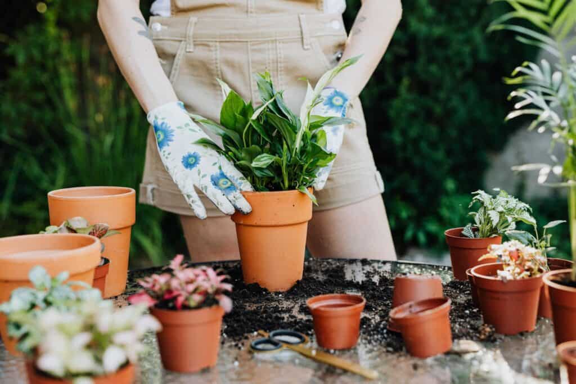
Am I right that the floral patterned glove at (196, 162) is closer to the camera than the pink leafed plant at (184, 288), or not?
No.

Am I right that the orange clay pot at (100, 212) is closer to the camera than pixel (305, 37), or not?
Yes.

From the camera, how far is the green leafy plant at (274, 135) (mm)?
About 1366 millimeters.

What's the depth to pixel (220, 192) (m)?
About 1.373 meters.

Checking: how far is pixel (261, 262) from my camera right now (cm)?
About 135.9 centimeters.

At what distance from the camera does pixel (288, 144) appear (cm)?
About 133.9 centimeters.

